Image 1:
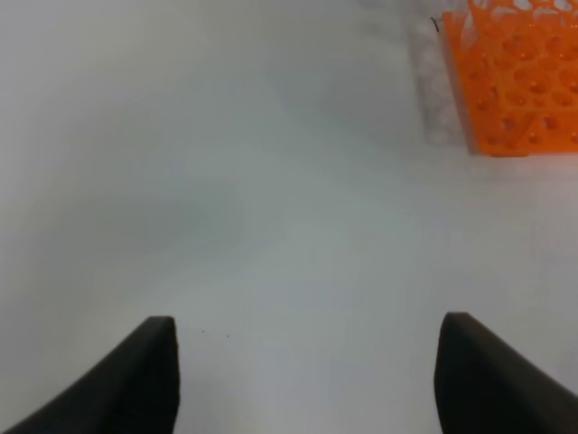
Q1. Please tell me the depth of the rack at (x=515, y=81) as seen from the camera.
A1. 42.8 centimetres

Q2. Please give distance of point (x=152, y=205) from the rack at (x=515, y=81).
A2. 29.5 centimetres

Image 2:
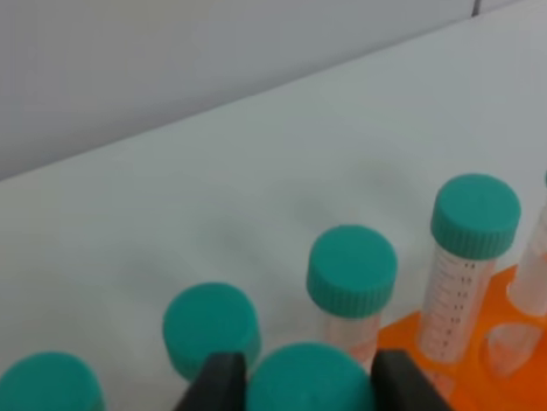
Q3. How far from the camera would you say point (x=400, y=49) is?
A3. 47.9 centimetres

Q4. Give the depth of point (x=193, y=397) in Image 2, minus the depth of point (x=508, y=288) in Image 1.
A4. -28.9 centimetres

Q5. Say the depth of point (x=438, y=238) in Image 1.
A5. 40.8 centimetres

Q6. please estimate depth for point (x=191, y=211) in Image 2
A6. 38.5 centimetres

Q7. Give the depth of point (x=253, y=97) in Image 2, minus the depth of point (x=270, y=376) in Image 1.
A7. 9.9 centimetres

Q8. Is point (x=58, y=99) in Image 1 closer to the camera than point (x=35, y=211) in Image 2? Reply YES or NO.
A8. NO

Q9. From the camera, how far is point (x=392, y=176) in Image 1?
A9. 43.8 centimetres

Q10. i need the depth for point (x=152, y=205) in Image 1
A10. 42.2 centimetres

